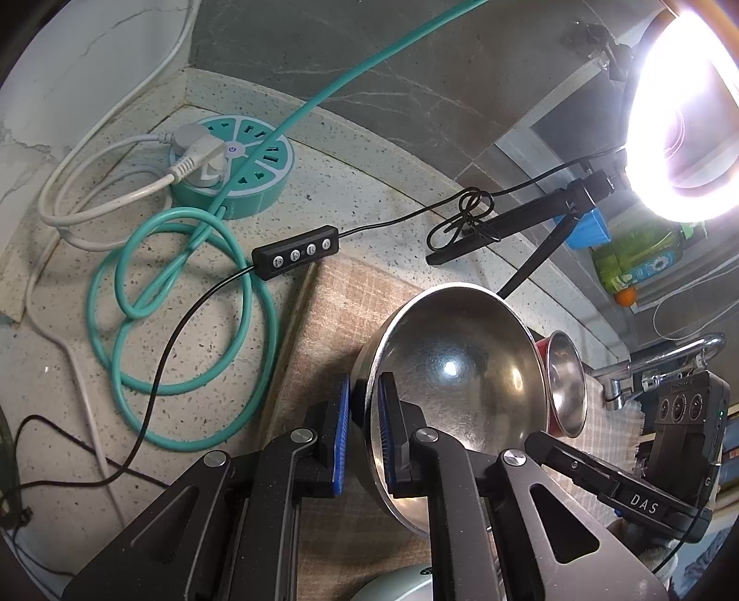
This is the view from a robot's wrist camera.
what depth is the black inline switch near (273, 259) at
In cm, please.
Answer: 18.1 cm
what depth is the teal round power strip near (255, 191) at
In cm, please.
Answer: 19.9 cm
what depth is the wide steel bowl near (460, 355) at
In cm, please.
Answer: 18.0 cm
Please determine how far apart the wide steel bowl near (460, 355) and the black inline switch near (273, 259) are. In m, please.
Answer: 0.141 m
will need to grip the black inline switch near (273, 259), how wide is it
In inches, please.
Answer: 0.8 in
